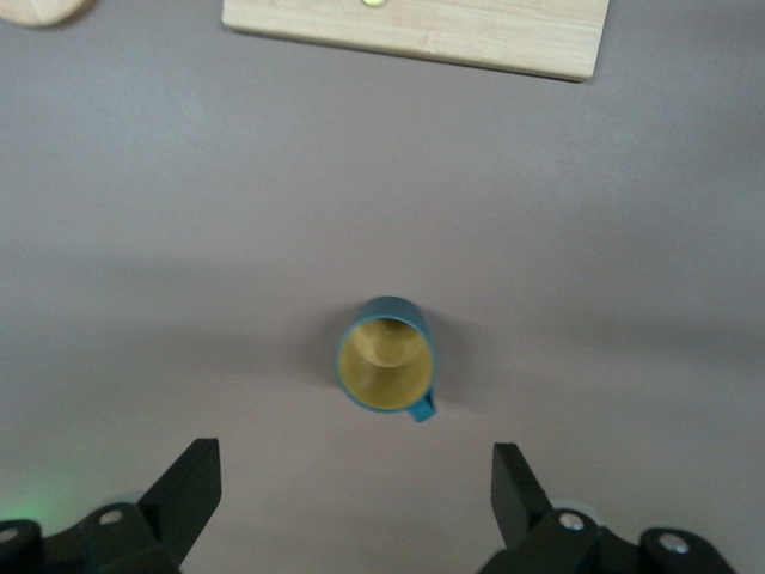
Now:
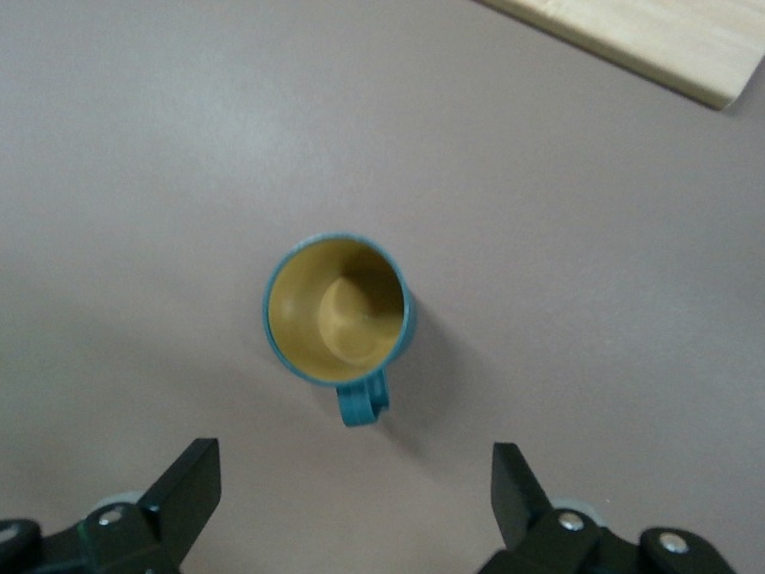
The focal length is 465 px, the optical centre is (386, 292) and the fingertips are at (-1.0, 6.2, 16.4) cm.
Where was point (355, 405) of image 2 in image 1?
[421, 410]
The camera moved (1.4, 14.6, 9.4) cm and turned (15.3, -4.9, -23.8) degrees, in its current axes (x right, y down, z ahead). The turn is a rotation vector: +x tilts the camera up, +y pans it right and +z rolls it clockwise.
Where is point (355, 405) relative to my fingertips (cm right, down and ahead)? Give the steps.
In image 1: (421, 410)
Lens distortion: small
Corrected for the turn = (421, 410) rotated by (-15.3, 4.9, 23.8) degrees = (382, 567)
Shift in y = 567 - 405 = 162 px
Pixels from centre = 567 - 292 = 275 px
Depth = (focal length × move down - pixels from centre × move ahead) / shift = (465 × 14.6 - 275 × 9.4) / 162 = (6789 - 2585) / 162 = 4204 / 162 = 26.0 cm
Right of the camera = (x - centre x) × depth / focal length = (355 - 386) × 26.0 / 465 = -1.7 cm
Down from the camera = (y - centre y) × depth / focal length = (405 - 292) × 26.0 / 465 = 6.3 cm
From the fingertips = (right, down, depth) - fingertips = (-1.7, 6.3, 26.0) - (-1.0, 6.2, 16.4) = (-0.7, 0.1, 9.6) cm
Is that point where the fingertips would close? no
